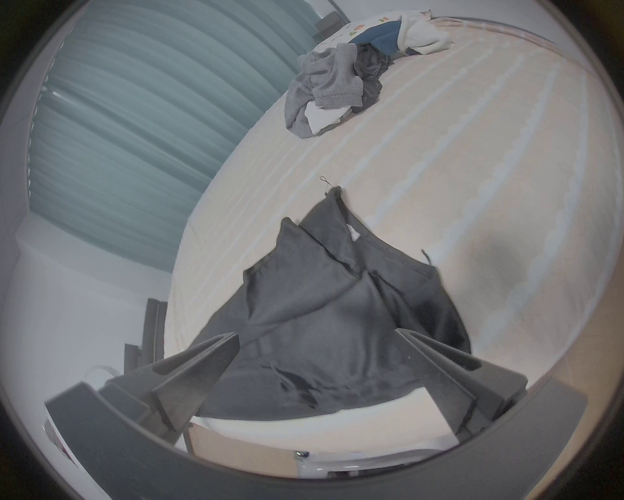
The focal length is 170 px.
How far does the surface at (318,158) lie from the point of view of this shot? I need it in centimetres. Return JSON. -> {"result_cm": 29.0}
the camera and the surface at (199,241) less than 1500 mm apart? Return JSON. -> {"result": true}
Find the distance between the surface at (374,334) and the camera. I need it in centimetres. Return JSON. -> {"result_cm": 13.1}
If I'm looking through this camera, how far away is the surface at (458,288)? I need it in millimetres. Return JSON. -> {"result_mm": 107}
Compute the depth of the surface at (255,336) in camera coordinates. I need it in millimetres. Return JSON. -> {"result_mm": 222}
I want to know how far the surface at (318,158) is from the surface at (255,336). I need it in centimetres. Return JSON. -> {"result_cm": 31.7}
